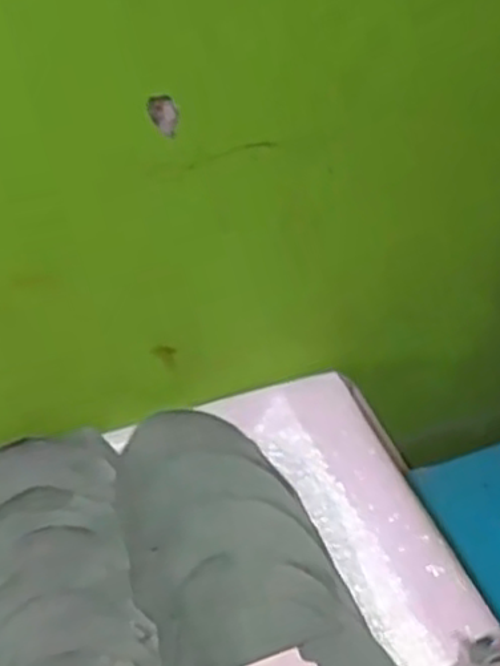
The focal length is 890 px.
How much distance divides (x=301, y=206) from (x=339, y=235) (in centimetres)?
5.1

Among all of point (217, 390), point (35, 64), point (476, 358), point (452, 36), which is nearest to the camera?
point (35, 64)

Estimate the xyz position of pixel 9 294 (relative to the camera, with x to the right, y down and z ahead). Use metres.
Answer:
(-0.171, -0.023, 0.701)

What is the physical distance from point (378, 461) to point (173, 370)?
19.1cm

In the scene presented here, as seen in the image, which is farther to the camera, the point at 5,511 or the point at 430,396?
the point at 430,396

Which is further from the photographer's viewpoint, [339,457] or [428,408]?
[428,408]

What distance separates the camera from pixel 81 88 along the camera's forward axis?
0.647 meters

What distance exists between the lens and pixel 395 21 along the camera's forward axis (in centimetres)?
70.2

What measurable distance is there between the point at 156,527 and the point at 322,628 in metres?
0.161

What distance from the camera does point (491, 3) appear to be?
0.706 meters

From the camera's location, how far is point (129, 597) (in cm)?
66.2

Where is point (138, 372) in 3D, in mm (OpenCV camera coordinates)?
(-91, 36, 775)

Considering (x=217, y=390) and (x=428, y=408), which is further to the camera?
(x=428, y=408)

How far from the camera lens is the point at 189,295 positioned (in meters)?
0.748

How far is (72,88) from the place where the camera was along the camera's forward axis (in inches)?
25.35

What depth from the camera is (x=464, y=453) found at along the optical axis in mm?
966

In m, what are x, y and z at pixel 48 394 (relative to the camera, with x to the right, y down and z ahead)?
(-0.161, 0.053, 0.762)

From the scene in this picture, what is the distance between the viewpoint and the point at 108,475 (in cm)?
75.4

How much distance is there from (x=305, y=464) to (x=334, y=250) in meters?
0.186

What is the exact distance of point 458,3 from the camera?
70.2 centimetres

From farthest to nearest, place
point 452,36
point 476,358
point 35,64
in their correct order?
point 476,358
point 452,36
point 35,64

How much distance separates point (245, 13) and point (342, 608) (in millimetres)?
421

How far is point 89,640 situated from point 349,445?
10.36 inches
